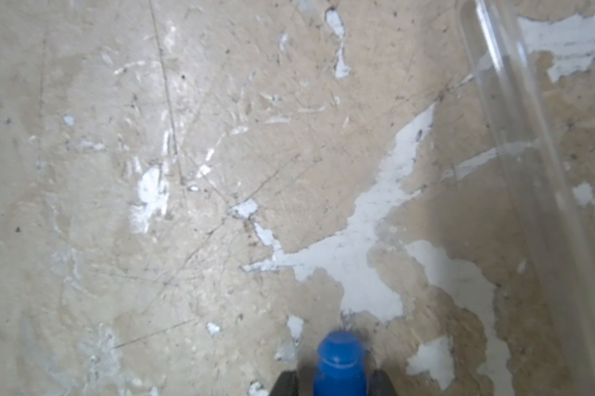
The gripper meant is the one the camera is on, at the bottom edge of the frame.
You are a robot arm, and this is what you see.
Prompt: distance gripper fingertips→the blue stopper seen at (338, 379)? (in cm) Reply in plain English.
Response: From the fingertips, the distance to the blue stopper seen at (338, 379) comes to 0.8 cm.

